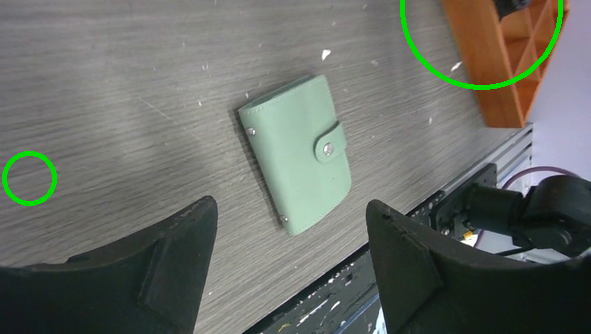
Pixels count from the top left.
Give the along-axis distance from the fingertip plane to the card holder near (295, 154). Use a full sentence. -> The axial distance from the jaws to the card holder near (295, 154) is 66 mm.
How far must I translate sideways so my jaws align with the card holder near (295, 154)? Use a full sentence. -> Compared with the fingertips, the card holder near (295, 154) sits off to the side by 3 mm right.
